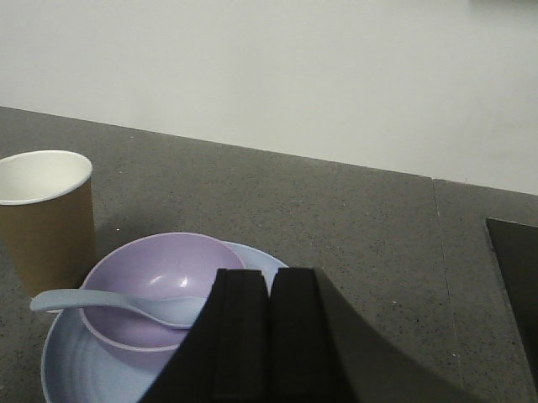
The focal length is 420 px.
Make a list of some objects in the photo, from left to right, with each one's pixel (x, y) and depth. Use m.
brown paper cup: [47, 224]; 0.337 m
light blue plate: [75, 368]; 0.326 m
purple bowl: [161, 265]; 0.405 m
light blue spoon: [181, 312]; 0.384 m

